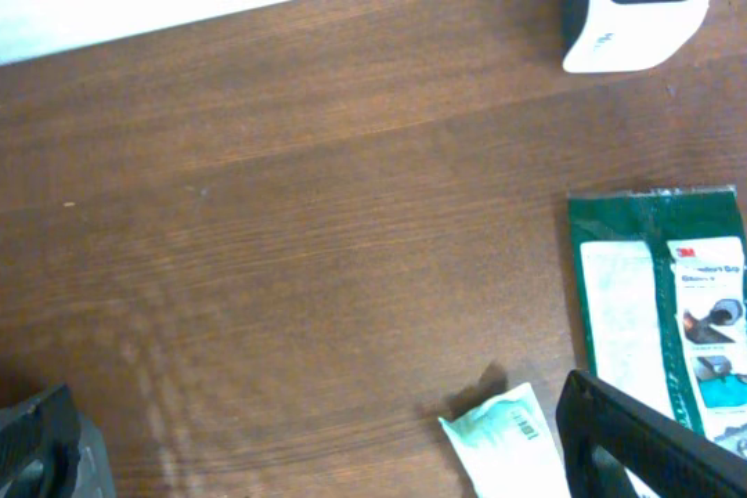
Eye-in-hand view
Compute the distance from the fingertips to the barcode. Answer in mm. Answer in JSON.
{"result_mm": 316}
